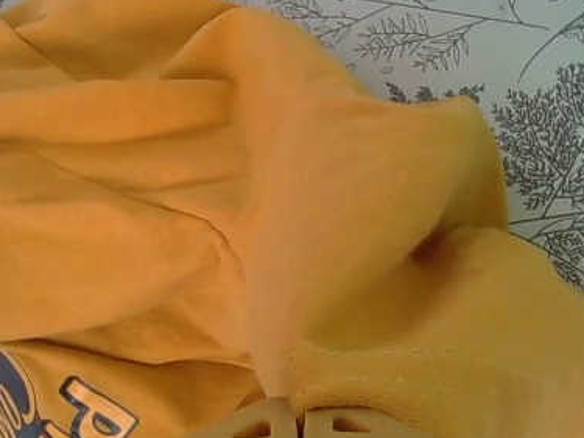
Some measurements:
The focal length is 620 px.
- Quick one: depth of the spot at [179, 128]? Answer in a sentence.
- The range from the camera to the spot at [179, 128] is 235 mm.
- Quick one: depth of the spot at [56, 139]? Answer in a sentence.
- The range from the camera to the spot at [56, 139] is 234 mm.
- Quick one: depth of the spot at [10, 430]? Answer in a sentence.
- The range from the camera to the spot at [10, 430] is 276 mm.
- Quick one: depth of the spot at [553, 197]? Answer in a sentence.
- The range from the camera to the spot at [553, 197] is 236 mm.
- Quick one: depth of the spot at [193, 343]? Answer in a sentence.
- The range from the camera to the spot at [193, 343] is 239 mm.
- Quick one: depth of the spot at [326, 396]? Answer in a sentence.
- The range from the camera to the spot at [326, 396] is 85 mm.
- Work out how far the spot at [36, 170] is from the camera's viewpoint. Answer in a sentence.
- Measured from the camera, the spot at [36, 170] is 229 mm away.
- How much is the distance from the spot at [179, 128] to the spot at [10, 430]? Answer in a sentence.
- The real-world distance between the spot at [179, 128] and the spot at [10, 430] is approximately 160 mm.
